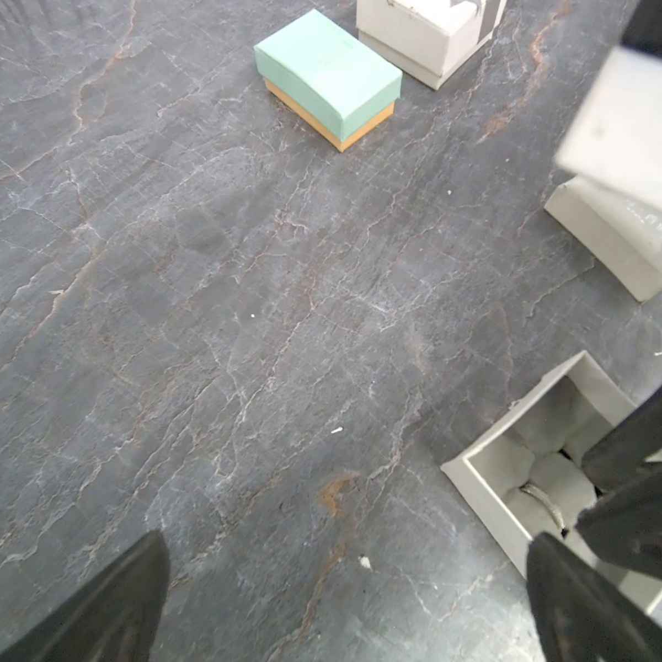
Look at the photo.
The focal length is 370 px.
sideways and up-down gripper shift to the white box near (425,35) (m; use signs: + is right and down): 0.048, -0.139
